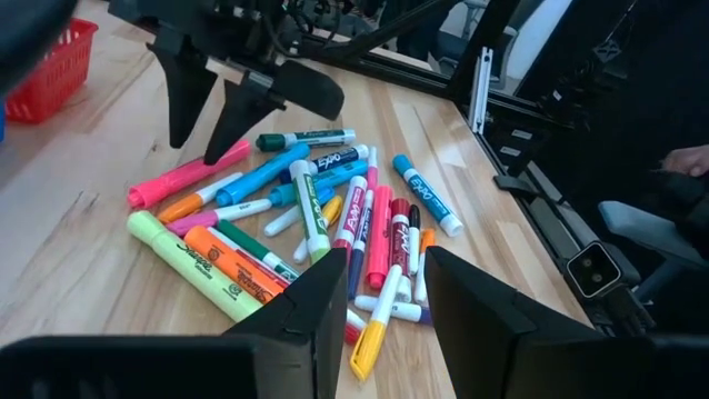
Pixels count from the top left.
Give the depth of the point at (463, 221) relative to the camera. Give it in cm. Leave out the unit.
39.7
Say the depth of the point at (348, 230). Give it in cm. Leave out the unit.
30.3
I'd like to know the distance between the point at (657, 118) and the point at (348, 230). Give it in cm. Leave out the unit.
235.2
